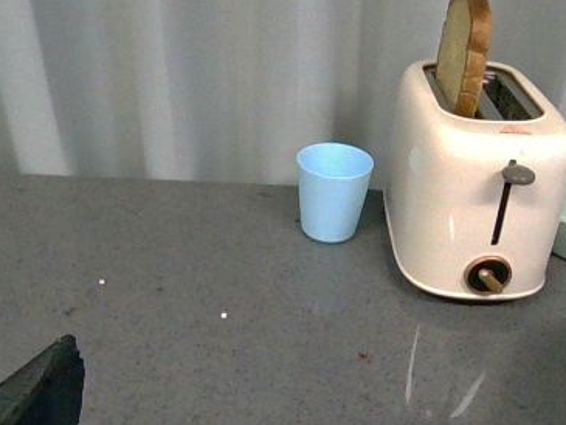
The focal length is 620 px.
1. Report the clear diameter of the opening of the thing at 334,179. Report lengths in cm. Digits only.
7.5
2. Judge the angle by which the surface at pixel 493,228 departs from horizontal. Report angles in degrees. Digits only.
86
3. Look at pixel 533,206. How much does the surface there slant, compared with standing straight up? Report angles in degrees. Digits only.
3
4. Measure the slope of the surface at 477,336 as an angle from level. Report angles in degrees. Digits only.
0
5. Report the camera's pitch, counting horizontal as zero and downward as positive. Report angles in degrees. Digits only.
29
